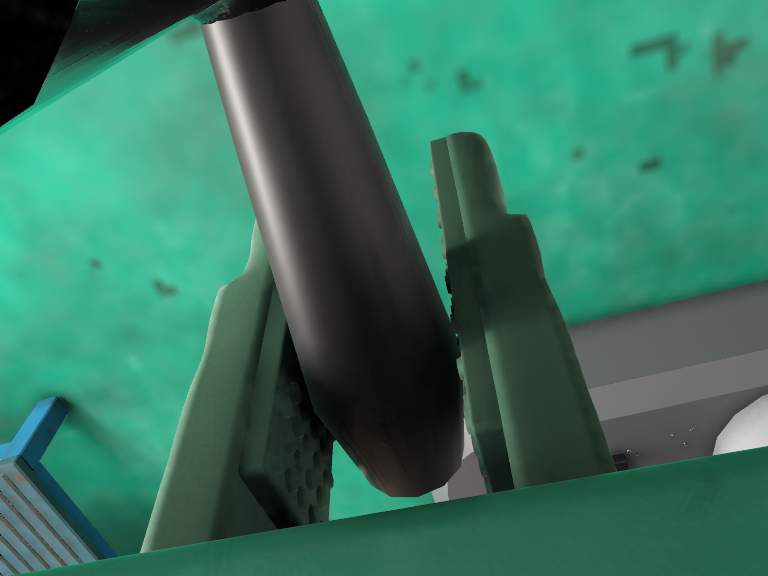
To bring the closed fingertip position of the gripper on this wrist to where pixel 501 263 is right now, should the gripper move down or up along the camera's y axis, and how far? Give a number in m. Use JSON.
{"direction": "down", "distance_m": 0.023}

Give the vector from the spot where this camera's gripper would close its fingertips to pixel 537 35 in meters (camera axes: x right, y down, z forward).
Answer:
(0.204, -0.309, 0.712)

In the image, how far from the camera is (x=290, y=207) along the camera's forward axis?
0.07 meters

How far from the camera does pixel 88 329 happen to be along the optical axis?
1077 millimetres

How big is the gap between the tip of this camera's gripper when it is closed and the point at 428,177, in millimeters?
824

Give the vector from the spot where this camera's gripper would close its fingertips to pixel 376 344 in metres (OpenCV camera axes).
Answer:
(-0.001, 0.034, -0.066)

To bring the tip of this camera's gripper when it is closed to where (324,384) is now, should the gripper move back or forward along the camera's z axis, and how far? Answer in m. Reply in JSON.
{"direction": "back", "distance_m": 0.062}

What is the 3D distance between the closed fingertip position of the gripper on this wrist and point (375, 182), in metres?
0.07

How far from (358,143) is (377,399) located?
0.103 ft

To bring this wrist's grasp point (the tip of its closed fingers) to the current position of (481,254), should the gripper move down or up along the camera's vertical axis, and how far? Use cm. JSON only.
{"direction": "down", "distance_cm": 2.2}

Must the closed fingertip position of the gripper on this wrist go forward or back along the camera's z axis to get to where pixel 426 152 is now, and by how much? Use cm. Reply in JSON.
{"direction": "forward", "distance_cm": 79.0}

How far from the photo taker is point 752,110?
913mm

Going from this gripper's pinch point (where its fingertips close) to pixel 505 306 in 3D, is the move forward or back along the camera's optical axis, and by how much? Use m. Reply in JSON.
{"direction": "back", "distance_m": 0.062}

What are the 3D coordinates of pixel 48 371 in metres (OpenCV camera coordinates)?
(-0.584, 0.145, 1.120)

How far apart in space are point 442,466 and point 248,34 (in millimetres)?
62

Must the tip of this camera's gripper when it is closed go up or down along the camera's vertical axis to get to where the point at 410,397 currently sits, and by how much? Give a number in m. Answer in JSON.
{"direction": "down", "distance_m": 0.041}

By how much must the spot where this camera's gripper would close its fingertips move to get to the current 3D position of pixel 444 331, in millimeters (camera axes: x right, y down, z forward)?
(8, 33, -59)

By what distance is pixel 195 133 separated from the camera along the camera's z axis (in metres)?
0.91

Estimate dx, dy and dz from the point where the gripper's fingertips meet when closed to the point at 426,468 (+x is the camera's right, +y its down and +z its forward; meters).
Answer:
(0.006, 0.052, -0.053)
